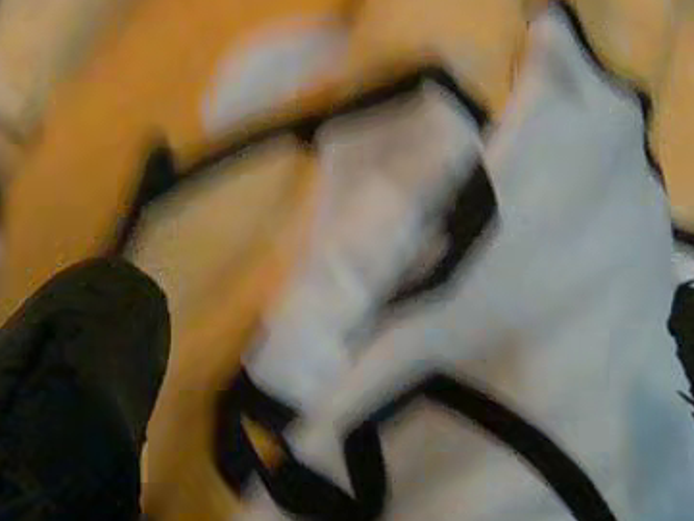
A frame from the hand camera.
> So how far is the printed cloth seen at 477,254 from the surface at 293,320?
A: 1.1 cm
B: 1.9 cm
C: 3.1 cm
D: 5.3 cm
C: 3.1 cm
> I'm wondering how far the surface at 389,79 is from the surface at 404,206.
A: 4.6 cm
B: 2.5 cm
B: 2.5 cm
> I need the actual distance from the surface at 408,439 to the surface at 541,41, not the on-screen one.
A: 7.5 cm
B: 14.0 cm
A: 7.5 cm
> Taking depth into account, what's the distance between the surface at 120,331 and the surface at 354,316?
A: 4.6 cm
B: 2.5 cm
A: 4.6 cm
> how far away is the surface at 541,41 from the camera in this shot
A: 26.6 cm
B: 7.4 cm
C: 14.1 cm
C: 14.1 cm
